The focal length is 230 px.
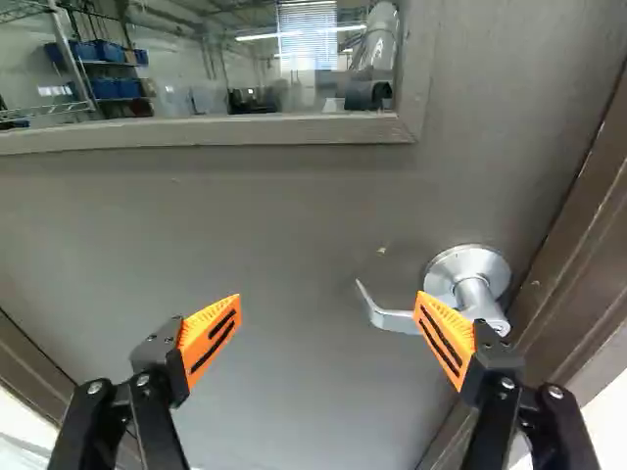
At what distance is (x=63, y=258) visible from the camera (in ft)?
1.084

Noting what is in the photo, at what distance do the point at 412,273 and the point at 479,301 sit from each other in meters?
0.066

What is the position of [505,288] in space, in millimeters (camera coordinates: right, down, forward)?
(193, 45, 246)

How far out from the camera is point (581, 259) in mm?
185

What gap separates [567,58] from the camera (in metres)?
0.158

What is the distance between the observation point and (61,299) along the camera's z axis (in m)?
0.380

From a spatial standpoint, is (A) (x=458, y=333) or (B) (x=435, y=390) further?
(B) (x=435, y=390)

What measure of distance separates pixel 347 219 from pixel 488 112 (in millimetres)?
144

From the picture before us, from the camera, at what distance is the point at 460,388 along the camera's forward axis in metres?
0.122

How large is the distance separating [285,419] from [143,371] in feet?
1.668

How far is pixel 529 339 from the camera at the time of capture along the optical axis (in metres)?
0.236

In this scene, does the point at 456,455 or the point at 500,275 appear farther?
the point at 456,455

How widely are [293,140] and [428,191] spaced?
5.19 inches

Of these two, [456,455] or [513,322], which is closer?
[513,322]

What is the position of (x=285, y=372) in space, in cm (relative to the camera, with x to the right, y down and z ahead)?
(-6.3, 21.8, 40.4)

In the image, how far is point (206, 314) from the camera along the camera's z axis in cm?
14.6

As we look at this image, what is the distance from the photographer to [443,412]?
40.6 cm

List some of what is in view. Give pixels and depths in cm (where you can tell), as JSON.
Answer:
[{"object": "lever handle", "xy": [394, 318], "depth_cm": 21.8}, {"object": "window", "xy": [226, 73]}]
